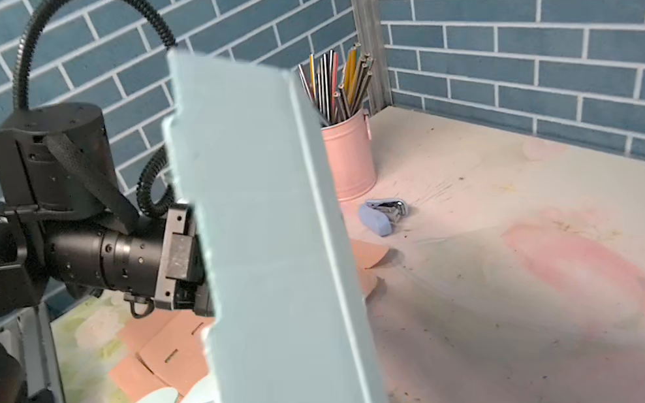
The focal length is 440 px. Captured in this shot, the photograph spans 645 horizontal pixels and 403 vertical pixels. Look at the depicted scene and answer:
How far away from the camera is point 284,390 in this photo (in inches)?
3.65

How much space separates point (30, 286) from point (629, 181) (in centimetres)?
62.9

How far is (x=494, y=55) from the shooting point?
734 millimetres

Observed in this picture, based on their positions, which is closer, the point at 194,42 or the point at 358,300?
the point at 358,300

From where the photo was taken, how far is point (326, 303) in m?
0.109

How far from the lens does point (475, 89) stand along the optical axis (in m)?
0.788

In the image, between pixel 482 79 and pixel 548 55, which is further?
pixel 482 79

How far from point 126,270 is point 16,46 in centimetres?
44.6

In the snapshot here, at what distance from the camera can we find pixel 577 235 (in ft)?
1.708

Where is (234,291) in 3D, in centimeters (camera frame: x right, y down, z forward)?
(-2.0, 1.9, 9.4)

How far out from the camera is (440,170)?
0.682 metres

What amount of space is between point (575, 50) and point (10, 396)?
0.753m

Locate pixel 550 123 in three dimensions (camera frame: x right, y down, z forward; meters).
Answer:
(0.322, -0.101, 0.712)

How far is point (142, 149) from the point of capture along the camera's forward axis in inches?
27.46

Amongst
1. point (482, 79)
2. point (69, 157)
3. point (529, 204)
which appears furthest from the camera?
point (482, 79)

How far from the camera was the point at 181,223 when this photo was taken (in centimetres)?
27.3

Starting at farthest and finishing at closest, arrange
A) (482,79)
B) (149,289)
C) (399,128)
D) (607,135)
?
(399,128), (482,79), (607,135), (149,289)

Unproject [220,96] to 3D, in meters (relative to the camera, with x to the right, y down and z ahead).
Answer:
(-0.025, -0.023, 0.107)

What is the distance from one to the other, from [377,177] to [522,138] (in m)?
0.208

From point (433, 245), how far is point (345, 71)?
0.254 metres

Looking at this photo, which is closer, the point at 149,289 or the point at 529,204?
the point at 149,289

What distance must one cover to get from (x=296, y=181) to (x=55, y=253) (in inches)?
10.37

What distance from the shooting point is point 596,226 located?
0.527m
